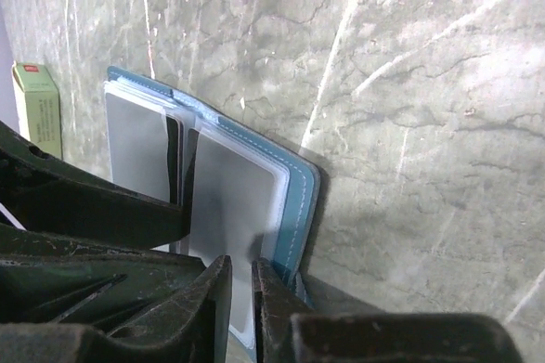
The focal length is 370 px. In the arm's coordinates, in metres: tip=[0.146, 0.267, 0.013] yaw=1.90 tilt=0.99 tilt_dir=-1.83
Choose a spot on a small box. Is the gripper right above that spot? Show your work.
Small box: pixel (36, 92)
Spot straight below the gripper: (269, 253)
Gap right in the picture ≈ -0.340 m
Gap up in the picture ≈ 0.051 m
Picture right, in the arm's axes = (cos(yaw), sin(yaw)) = (cos(1.90), sin(1.90)) = (-0.323, 0.946)
Picture up, in the arm's axes = (-sin(yaw), cos(yaw)) = (-0.946, -0.323)
Move = gap right × picture right + gap up × picture up = -0.340 × (-0.323, 0.946) + 0.051 × (-0.946, -0.323) = (0.062, -0.338) m
Goal = tip + move = (0.146, 0.267) + (0.062, -0.338) = (0.208, -0.071) m
Distance to move = √(0.062² + (-0.338)²) = 0.344 m
Lined up (within 0.02 m)? 0.344 ≥ 0.02, so no
